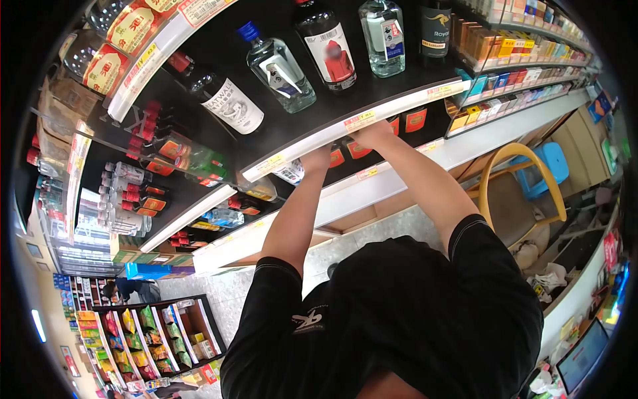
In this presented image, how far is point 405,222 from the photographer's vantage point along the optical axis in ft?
4.361

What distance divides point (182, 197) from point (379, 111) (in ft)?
1.984

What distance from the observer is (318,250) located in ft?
4.860

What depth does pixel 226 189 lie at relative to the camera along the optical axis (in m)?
0.432

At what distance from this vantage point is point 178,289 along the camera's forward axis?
1818 millimetres

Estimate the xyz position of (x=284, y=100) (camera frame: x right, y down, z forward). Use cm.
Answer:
(-8.5, -21.9, 36.6)

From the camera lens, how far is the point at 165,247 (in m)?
0.651

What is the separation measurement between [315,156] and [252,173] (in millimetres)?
152

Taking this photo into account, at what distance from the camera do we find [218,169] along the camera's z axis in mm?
406

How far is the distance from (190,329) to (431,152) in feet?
7.863

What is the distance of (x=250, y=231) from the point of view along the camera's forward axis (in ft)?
2.365

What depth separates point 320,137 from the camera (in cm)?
38.3

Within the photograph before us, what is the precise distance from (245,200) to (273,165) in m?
0.313

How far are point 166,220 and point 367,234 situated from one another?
47.45 inches

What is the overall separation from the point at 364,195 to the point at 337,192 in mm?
88

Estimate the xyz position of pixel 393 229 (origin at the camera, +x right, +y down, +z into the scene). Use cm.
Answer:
(46.1, 14.4, 136.0)

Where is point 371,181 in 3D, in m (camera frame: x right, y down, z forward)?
(0.146, -0.088, 0.654)

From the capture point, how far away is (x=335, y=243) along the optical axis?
4.768 feet
